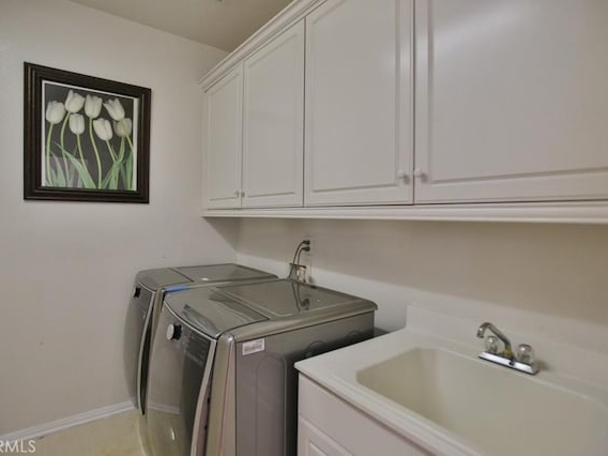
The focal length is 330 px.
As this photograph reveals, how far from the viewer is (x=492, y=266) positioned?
1139 millimetres

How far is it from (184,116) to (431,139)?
1969 mm

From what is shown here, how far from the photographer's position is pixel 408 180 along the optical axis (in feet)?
3.41

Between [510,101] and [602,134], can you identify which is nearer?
[602,134]

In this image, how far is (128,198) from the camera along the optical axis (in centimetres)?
221

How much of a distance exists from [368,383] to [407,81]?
95 centimetres

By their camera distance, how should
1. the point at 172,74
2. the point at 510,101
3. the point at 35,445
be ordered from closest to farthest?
the point at 510,101 < the point at 35,445 < the point at 172,74

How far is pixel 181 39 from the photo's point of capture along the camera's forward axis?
2.36 meters

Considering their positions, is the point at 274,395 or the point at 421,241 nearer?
the point at 274,395

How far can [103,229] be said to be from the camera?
2142mm

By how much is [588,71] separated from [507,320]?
0.77 meters

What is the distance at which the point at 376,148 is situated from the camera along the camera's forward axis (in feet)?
3.70

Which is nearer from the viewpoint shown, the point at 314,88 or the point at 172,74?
the point at 314,88

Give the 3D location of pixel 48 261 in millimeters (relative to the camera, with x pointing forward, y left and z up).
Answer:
(1991, 1510, -200)

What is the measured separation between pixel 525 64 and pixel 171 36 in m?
2.31

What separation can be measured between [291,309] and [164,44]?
2.08 metres

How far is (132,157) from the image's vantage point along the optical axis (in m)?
2.22

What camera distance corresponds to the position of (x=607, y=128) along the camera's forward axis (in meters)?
0.67

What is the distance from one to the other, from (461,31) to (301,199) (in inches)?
33.0

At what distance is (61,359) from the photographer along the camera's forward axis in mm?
2044

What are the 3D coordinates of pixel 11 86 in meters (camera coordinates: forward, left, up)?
(1.85, 1.61, 0.78)

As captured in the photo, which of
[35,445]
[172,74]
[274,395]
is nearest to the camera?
[274,395]

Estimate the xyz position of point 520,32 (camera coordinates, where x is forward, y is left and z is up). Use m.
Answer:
(0.78, -0.52, 0.47)
